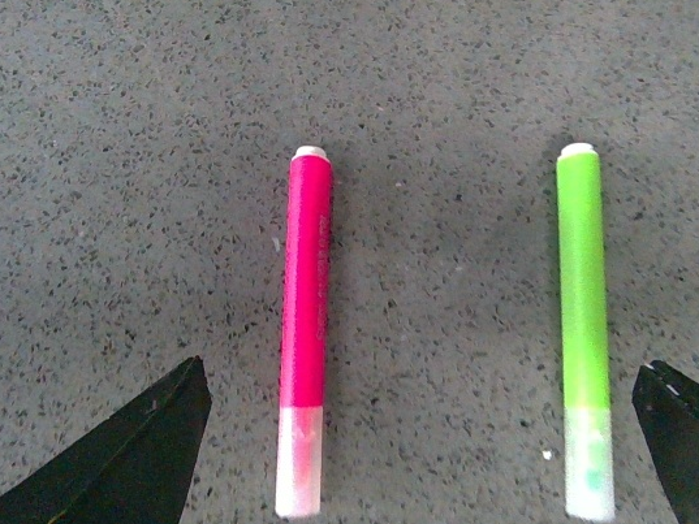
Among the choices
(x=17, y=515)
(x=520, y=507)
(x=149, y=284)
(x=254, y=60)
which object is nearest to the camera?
(x=17, y=515)

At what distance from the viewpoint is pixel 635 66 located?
0.206 m

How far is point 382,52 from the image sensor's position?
0.719 feet

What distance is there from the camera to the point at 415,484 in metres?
0.176

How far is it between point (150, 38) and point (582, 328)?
21.6 centimetres

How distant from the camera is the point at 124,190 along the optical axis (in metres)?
0.215

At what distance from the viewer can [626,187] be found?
0.636 ft

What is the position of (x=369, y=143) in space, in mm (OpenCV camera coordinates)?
(8, -48, 209)

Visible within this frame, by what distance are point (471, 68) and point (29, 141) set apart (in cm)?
19.0

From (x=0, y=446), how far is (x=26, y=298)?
0.055 meters

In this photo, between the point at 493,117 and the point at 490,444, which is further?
the point at 493,117

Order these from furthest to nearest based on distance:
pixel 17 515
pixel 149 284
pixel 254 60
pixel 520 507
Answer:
pixel 254 60 > pixel 149 284 > pixel 520 507 > pixel 17 515

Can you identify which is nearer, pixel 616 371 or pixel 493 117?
pixel 616 371

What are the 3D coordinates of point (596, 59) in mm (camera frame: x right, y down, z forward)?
(103, -84, 209)

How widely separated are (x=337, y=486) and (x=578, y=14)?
0.213m

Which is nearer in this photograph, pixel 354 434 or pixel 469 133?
pixel 354 434

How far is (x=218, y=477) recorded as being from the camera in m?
0.184

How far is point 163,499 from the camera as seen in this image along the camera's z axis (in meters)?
0.085

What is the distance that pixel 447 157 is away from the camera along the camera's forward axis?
0.670 ft

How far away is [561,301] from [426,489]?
3.19 inches

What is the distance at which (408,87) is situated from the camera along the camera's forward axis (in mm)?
214

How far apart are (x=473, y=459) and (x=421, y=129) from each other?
12.7cm

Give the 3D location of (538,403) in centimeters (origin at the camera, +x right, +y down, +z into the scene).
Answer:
(6.6, 5.0, 17.8)
